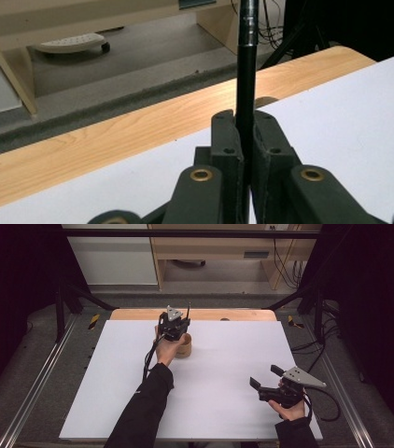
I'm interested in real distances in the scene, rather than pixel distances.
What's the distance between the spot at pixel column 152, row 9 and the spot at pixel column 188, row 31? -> 684 mm
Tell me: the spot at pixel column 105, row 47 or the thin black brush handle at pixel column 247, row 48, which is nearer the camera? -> The thin black brush handle at pixel column 247, row 48 sits closer.
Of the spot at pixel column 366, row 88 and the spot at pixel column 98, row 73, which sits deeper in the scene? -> It's the spot at pixel column 98, row 73.
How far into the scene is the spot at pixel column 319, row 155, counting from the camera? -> It's 280 mm away.
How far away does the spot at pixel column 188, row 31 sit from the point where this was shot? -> It's roughly 1957 mm from the lens.
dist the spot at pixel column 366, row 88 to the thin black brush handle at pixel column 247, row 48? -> 355 mm
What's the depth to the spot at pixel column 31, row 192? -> Around 287 mm.
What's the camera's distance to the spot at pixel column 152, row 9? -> That's 1296 mm.
